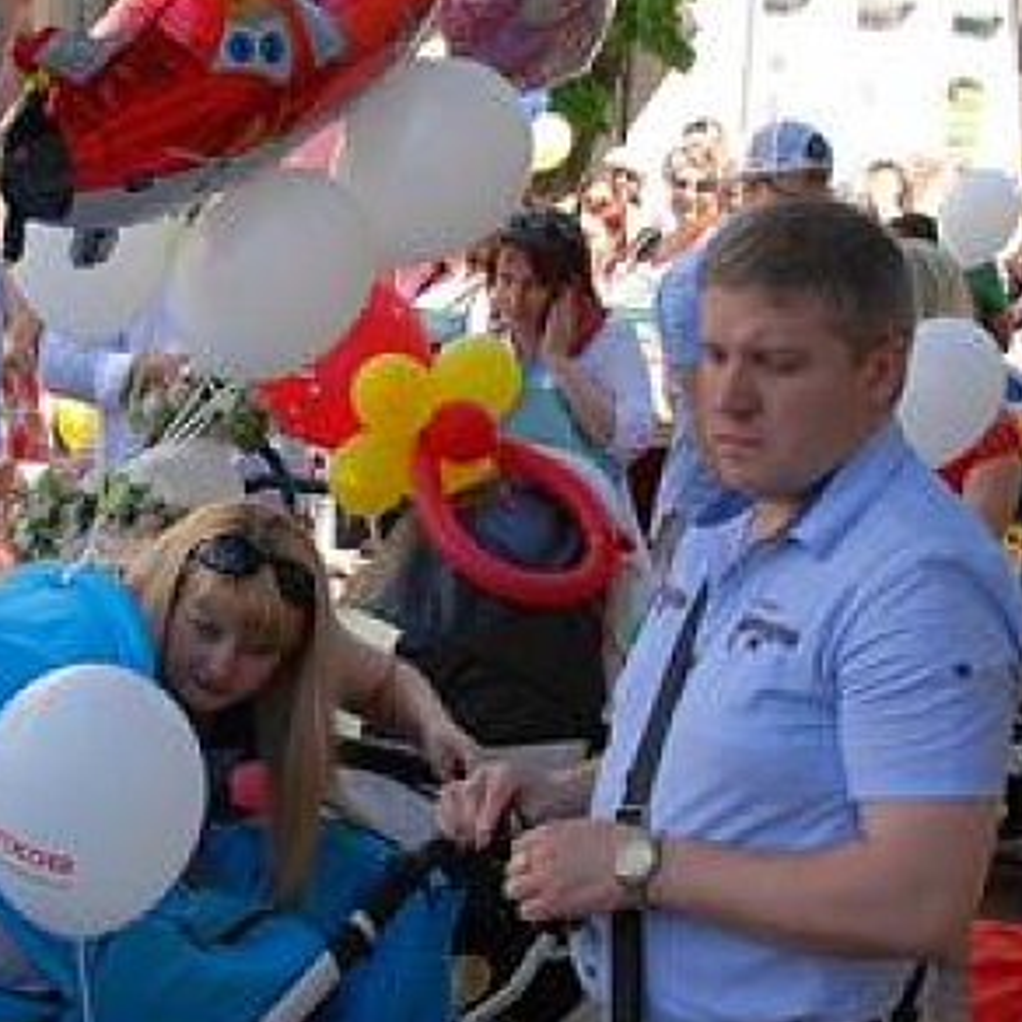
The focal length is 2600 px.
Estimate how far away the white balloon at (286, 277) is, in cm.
361.7
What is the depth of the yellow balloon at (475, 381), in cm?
493.8
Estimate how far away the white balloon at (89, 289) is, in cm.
418.8
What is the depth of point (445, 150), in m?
3.736
